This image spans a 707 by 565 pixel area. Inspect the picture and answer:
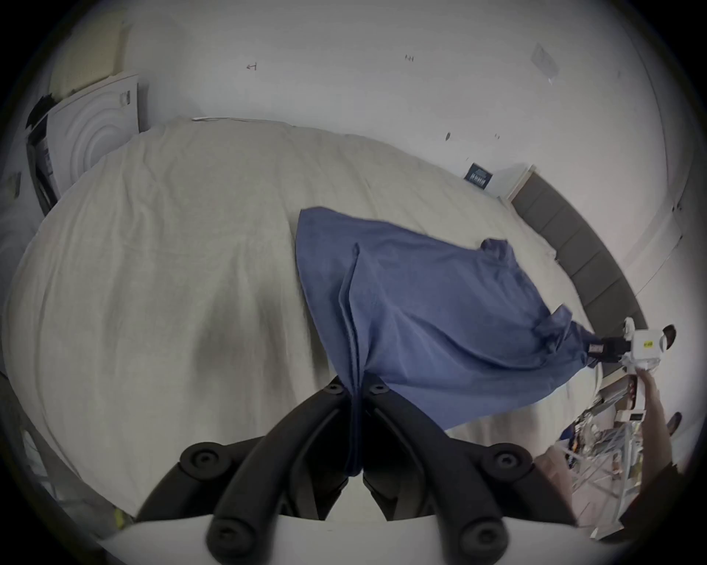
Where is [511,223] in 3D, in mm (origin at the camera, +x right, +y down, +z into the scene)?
(734, -282, 776)

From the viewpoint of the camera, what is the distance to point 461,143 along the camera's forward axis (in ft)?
2.77

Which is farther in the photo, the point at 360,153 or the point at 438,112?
the point at 438,112

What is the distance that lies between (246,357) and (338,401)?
0.15 metres

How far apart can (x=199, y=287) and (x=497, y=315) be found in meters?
0.44

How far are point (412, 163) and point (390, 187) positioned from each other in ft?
1.24

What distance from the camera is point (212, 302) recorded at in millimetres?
204

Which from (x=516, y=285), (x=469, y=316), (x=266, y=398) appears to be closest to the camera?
(x=266, y=398)

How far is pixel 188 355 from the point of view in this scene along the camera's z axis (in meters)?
0.16

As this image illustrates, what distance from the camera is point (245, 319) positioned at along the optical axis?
0.21 m

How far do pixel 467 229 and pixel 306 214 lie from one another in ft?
1.50

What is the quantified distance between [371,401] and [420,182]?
704mm

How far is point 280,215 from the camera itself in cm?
31.4

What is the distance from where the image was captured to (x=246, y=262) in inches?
9.75

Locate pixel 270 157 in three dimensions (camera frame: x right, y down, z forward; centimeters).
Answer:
(-20.6, -30.9, 43.1)

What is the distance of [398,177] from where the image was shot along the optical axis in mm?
584

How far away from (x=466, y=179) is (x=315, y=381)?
1.28 meters

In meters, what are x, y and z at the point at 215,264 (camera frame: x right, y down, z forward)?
(-0.177, -0.024, 0.231)

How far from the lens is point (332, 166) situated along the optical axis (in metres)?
0.48

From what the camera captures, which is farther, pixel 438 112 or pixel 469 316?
pixel 438 112

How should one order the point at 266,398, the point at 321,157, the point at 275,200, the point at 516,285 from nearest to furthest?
1. the point at 266,398
2. the point at 275,200
3. the point at 516,285
4. the point at 321,157

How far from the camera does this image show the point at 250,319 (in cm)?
21.1

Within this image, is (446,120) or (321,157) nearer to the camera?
(321,157)
